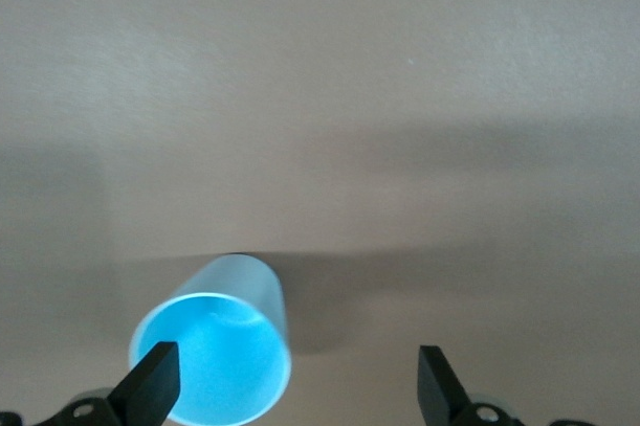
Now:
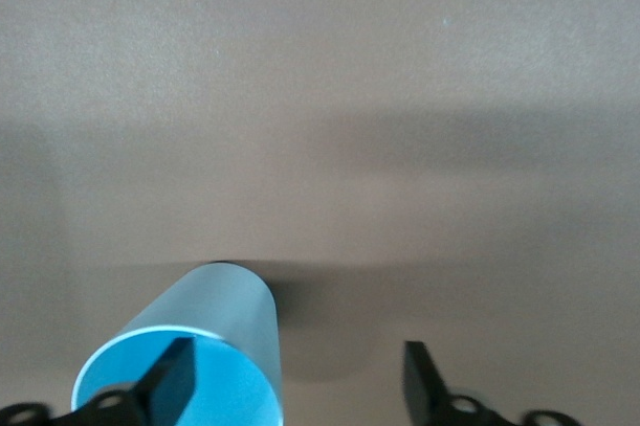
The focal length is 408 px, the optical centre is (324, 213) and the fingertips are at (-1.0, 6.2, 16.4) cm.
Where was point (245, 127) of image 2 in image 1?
[257, 144]
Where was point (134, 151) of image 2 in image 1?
[166, 165]
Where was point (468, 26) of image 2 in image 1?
[464, 52]
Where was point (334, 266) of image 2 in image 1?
[338, 254]
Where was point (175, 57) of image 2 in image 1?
[199, 91]
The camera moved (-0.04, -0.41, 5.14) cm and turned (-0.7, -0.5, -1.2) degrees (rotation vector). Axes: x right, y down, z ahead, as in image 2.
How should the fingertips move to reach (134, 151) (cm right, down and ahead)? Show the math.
Same point in image 1: (166, 165)
Lens distortion: small
With the camera's turn undone = (166, 165) rotated by (0.7, 0.5, 1.2) degrees = (171, 157)
Parallax in x = 171 − 134 = 37 px
Pixels from centre = 171 − 324 = -153 px
Depth = (focal length × move right − pixels from centre × move ahead) / parallax = (408 × (-0.04) − (-153) × 5.14) / 37 = (-16.32 − (-786.42)) / 37 = 770.1 / 37 = 20.8 cm
Right of the camera = (x − centre x) × depth / focal length = (134 − 324) × 20.8 / 408 = -9.7 cm
Down from the camera = (y − centre y) × depth / focal length = (151 − 213) × 20.8 / 408 = -3.2 cm
Offset = (right, down, depth) − fingertips = (-9.7, -3.2, 20.8) − (-1.0, 6.2, 16.4) = (-8.7, -9.4, 4.4) cm
Between the fingers? no
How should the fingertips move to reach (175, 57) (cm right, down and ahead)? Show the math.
Same point in image 1: (199, 91)
Lens distortion: small
With the camera's turn undone = (199, 91) rotated by (0.7, 0.5, 1.2) degrees = (205, 83)
Parallax in x = 205 − 175 = 30 px
Pixels from centre = 205 − 324 = -119 px
Depth = (focal length × move right − pixels from centre × move ahead) / parallax = (408 × (-0.04) − (-119) × 5.14) / 30 = (-16.32 − (-611.66)) / 30 = 595.34 / 30 = 19.8 cm
Right of the camera ≈ -7.4 cm
Down from the camera ≈ -7.7 cm
Offset = (right, down, depth) − fingertips = (-7.4, -7.7, 19.8) − (-1.0, 6.2, 16.4) = (-6.4, -13.9, 3.4) cm
Between the fingers? no
